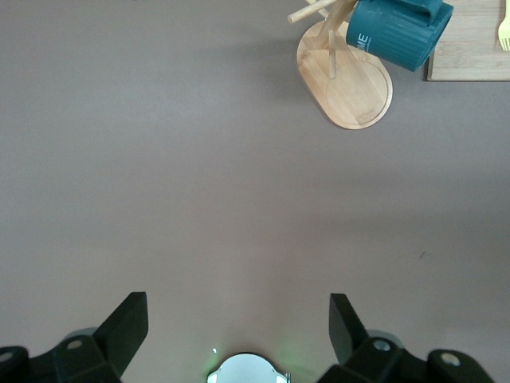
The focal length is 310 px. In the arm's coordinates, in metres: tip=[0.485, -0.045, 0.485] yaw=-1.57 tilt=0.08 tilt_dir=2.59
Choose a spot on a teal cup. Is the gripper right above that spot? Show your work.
Teal cup: pixel (401, 31)
Spot straight below the gripper: (262, 187)
Error right in the picture ≈ 0.172 m
Error up in the picture ≈ 0.216 m
Picture right, in the arm's axes = (cos(yaw), sin(yaw)) = (cos(-1.57), sin(-1.57)) = (0.001, -1.000)
Picture up, in the arm's axes = (-sin(yaw), cos(yaw)) = (1.000, 0.001)
Move = error right * picture right + error up * picture up = 0.172 * (0.001, -1.000) + 0.216 * (1.000, 0.001) = (0.216, -0.172) m
Target = tip + move = (0.485, -0.045) + (0.216, -0.172) = (0.701, -0.217) m
Length of the move = sqrt(0.216^2 + (-0.172)^2) = 0.276 m
Lined up (within 0.02 m)? 0.276 >= 0.02, so no
